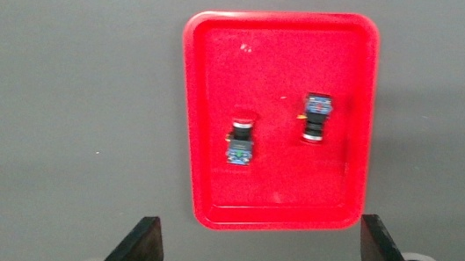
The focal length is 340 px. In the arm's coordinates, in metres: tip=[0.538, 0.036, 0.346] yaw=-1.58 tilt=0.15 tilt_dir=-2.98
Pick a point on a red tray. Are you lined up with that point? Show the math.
Red tray: pixel (281, 61)
Going straight down, the gripper lands at: (270, 96)
Offset right in the picture ≈ 0.017 m
Offset up in the picture ≈ 0.052 m
Picture right, in the arm's axes = (cos(yaw), sin(yaw)) = (cos(-1.58), sin(-1.58)) = (-0.009, -1.000)
Picture up, in the arm's axes = (-sin(yaw), cos(yaw)) = (1.000, -0.009)
Move = offset right · picture right + offset up · picture up = 0.017 · (-0.009, -1.000) + 0.052 · (1.000, -0.009) = (0.052, -0.017) m
Target = tip + move = (0.538, 0.036) + (0.052, -0.017) = (0.590, 0.019) m
Distance to move = √(0.052² + (-0.017)²) = 0.055 m
Lined up (within 0.02 m)? 0.055 ≥ 0.02, so no
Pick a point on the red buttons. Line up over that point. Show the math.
Red buttons: pixel (238, 144)
Going straight down, the gripper lands at: (270, 96)
Offset right in the picture ≈ -0.050 m
Offset up in the picture ≈ -0.069 m
Picture right, in the arm's axes = (cos(yaw), sin(yaw)) = (cos(-1.58), sin(-1.58)) = (-0.009, -1.000)
Picture up, in the arm's axes = (-sin(yaw), cos(yaw)) = (1.000, -0.009)
Move = offset right · picture right + offset up · picture up = -0.050 · (-0.009, -1.000) + (-0.069) · (1.000, -0.009) = (-0.069, 0.051) m
Target = tip + move = (0.538, 0.036) + (-0.069, 0.051) = (0.469, 0.087) m
Distance to move = √((-0.069)² + 0.051²) = 0.086 m
Lined up already (within 0.02 m)? 0.086 ≥ 0.02, so no
